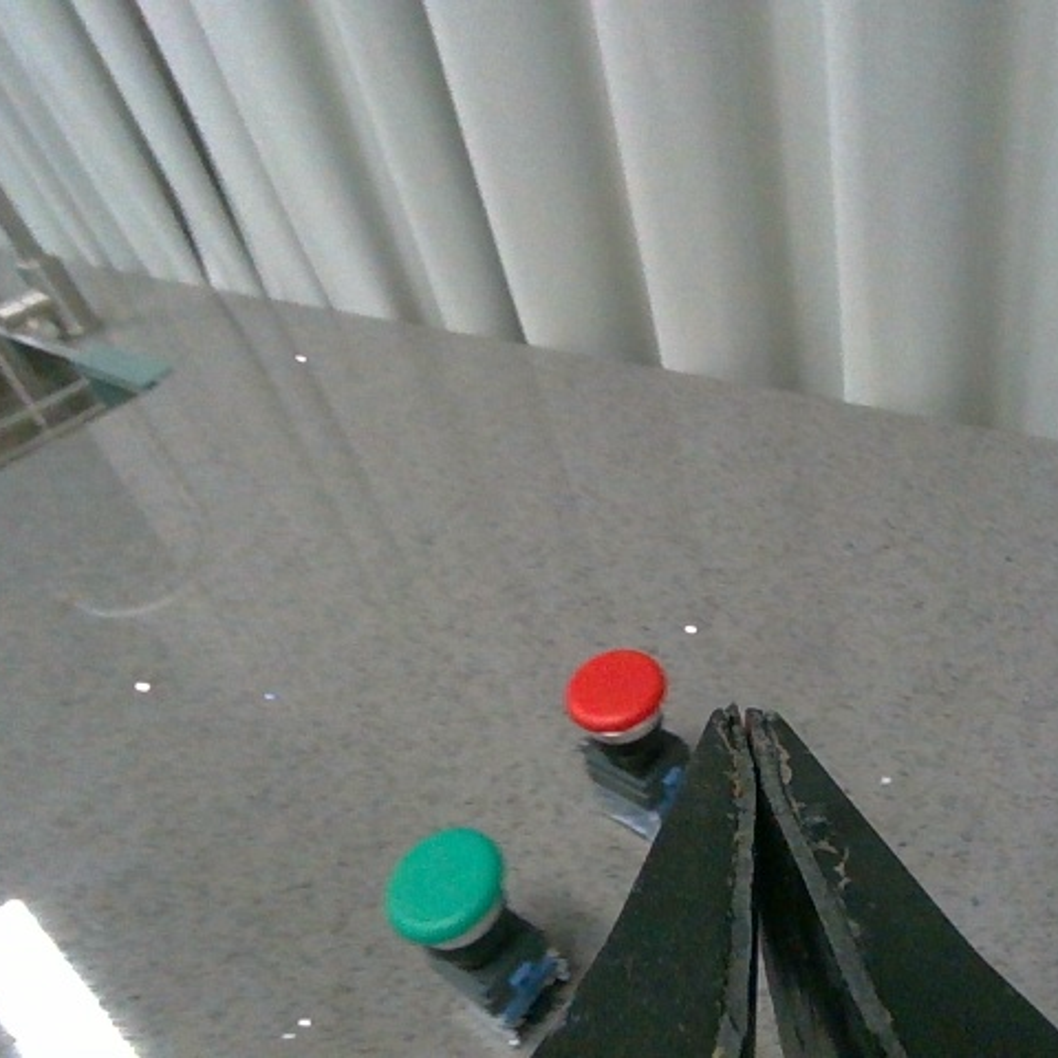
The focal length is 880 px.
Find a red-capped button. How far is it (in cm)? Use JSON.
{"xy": [613, 695], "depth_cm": 31.5}
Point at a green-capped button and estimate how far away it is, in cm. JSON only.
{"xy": [448, 882], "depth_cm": 26.9}
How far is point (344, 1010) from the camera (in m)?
0.325
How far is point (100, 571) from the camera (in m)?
0.614
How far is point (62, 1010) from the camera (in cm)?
35.0
